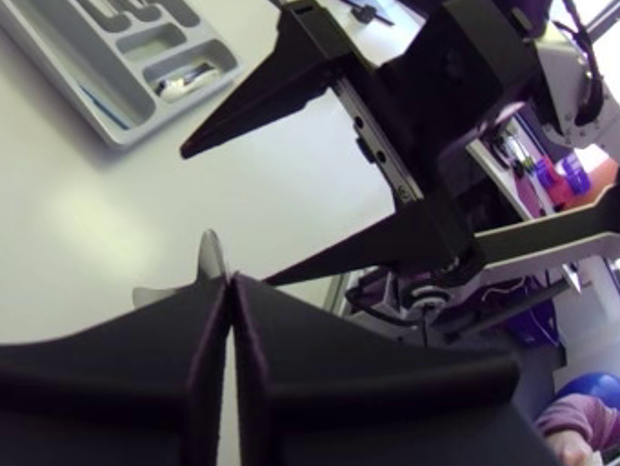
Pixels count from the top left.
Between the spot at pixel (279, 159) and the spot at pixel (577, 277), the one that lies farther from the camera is the spot at pixel (577, 277).
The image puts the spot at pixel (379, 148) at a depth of 19.5cm.
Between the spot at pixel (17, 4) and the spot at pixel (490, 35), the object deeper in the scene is the spot at pixel (17, 4).
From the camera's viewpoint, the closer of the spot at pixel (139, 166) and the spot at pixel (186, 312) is the spot at pixel (186, 312).
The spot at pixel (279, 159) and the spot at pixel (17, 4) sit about 42.9cm from each other.
